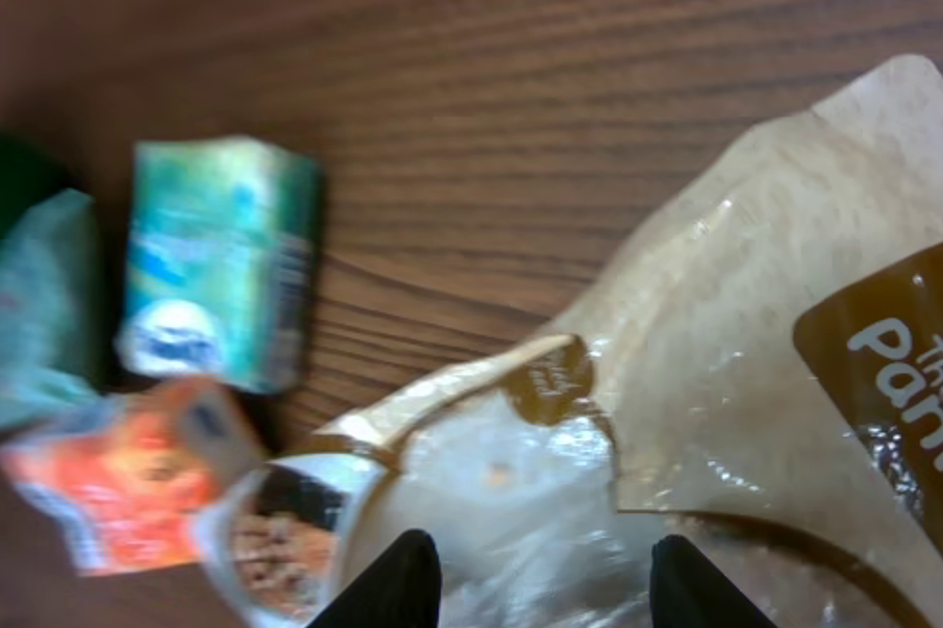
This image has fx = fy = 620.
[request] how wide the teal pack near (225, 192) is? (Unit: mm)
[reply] About 56 millimeters
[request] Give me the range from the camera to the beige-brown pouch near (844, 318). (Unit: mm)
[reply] About 122 millimeters
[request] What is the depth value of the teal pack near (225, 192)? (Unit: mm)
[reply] About 186 millimeters
